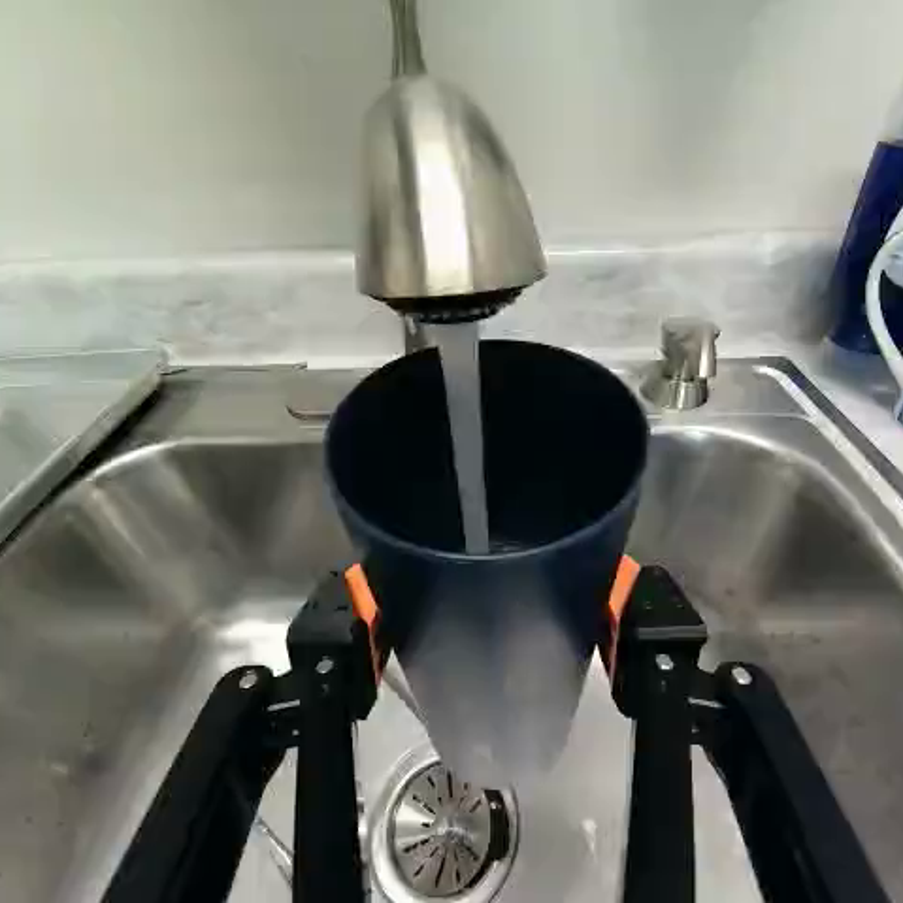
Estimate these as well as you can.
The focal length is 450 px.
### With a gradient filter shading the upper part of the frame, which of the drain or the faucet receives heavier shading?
the faucet

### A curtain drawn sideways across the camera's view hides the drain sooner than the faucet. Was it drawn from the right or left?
left

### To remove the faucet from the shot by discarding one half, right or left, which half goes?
right

